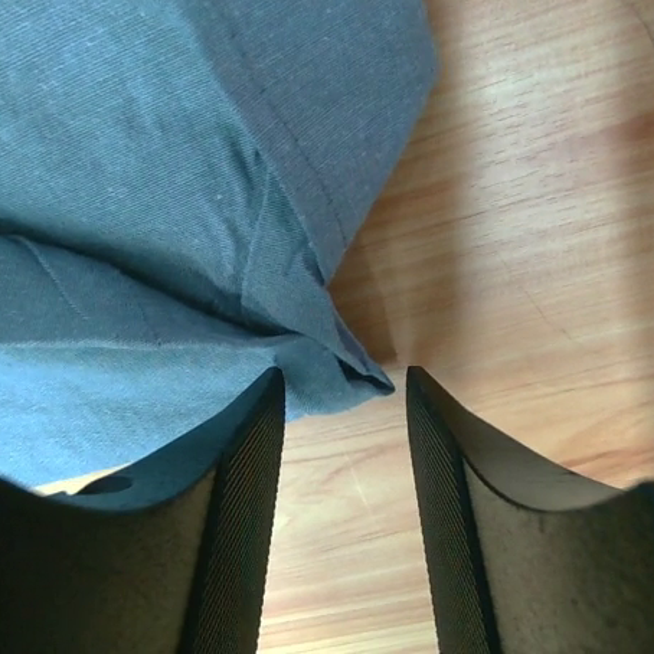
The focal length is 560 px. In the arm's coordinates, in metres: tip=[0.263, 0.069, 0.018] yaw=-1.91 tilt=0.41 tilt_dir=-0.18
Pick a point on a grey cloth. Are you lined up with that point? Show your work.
Grey cloth: pixel (146, 153)
Spot straight below the gripper: (345, 382)
Gap right in the image ≈ -0.045 m
Gap up in the image ≈ 0.059 m
Image right, in the arm's axes = (cos(yaw), sin(yaw)) = (cos(-1.91), sin(-1.91)) = (-0.333, -0.943)
Image up, in the arm's axes = (-sin(yaw), cos(yaw)) = (0.943, -0.333)
Move = gap right × image right + gap up × image up = -0.045 × (-0.333, -0.943) + 0.059 × (0.943, -0.333) = (0.071, 0.023) m
Goal = tip + move = (0.263, 0.069) + (0.071, 0.023) = (0.334, 0.092) m
Length of the move = √(0.071² + 0.023²) = 0.075 m
Lined up (within 0.02 m)? 0.075 ≥ 0.02, so no
